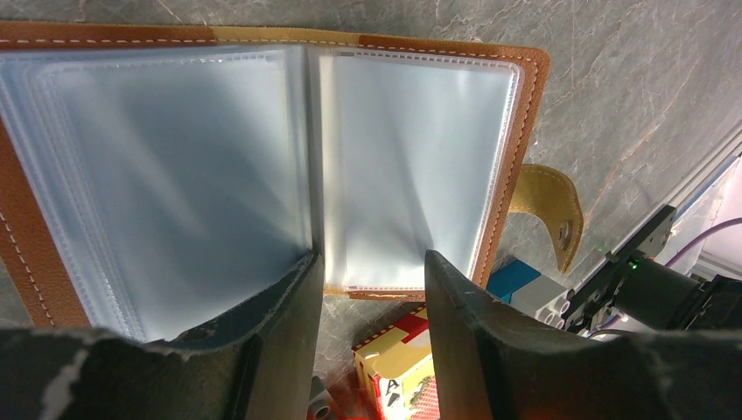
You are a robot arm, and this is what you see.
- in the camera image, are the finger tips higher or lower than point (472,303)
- Higher.
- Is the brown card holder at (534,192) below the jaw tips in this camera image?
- No.
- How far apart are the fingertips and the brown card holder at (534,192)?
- Around 6.6 cm.
